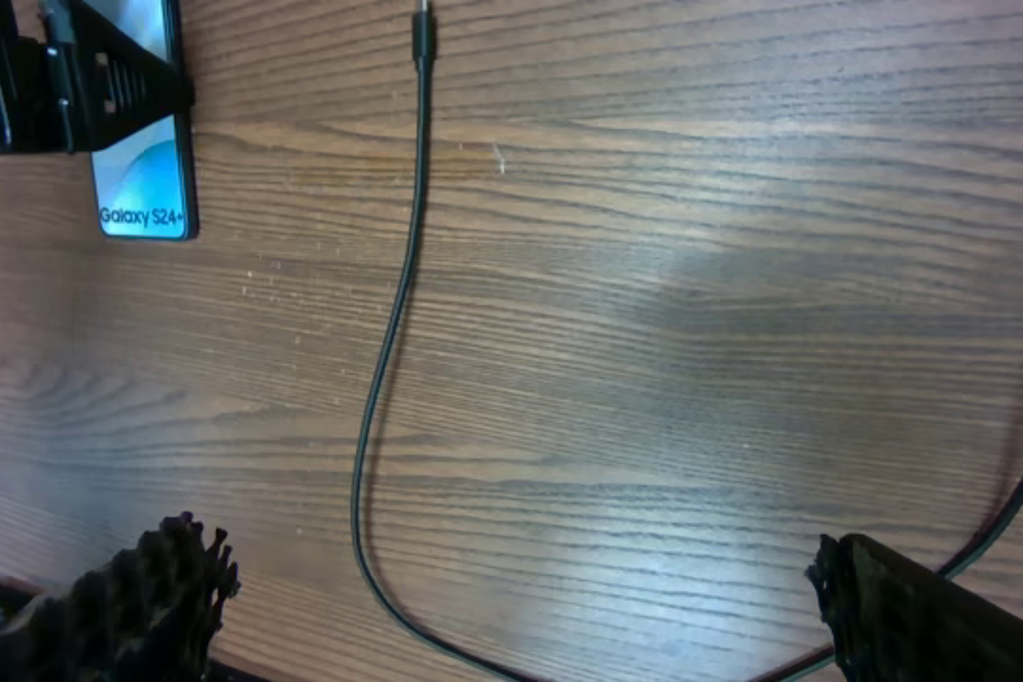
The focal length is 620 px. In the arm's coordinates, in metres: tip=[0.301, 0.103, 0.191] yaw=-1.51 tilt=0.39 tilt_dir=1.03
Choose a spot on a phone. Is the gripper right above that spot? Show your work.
Phone: pixel (144, 167)
Spot straight below the gripper: (674, 327)
Gap right in the image ~ -0.308 m
Gap up in the image ~ 0.075 m
Image right, in the arm's axes = (cos(yaw), sin(yaw)) = (cos(-1.51), sin(-1.51)) = (0.061, -0.998)
Image up, in the arm's axes = (-sin(yaw), cos(yaw)) = (0.998, 0.061)
Move = gap right * image right + gap up * image up = -0.308 * (0.061, -0.998) + 0.075 * (0.998, 0.061) = (0.056, 0.312) m
Target = tip + move = (0.301, 0.103) + (0.056, 0.312) = (0.357, 0.415) m
Length of the move = sqrt(0.056**2 + 0.312**2) = 0.317 m
Lined up (within 0.02 m)? 0.317 >= 0.02, so no
